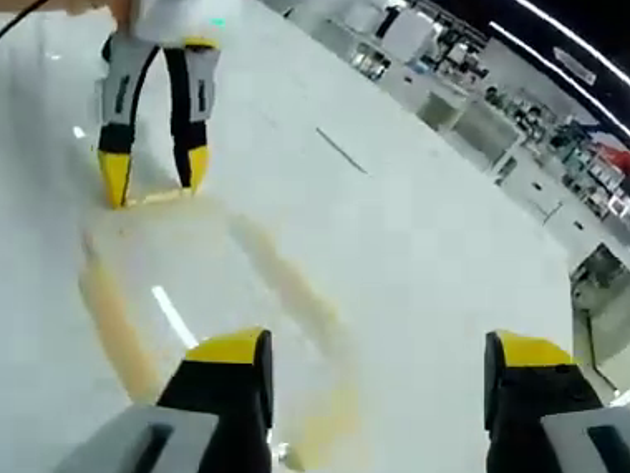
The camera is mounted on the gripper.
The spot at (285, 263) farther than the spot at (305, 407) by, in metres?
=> 0.088 meters
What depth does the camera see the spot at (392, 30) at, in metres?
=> 2.242 meters
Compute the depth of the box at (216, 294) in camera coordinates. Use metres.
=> 0.238 meters
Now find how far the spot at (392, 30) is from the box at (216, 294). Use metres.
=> 2.618 meters
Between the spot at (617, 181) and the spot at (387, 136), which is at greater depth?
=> the spot at (617, 181)
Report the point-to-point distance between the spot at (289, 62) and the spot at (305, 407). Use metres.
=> 0.763 meters
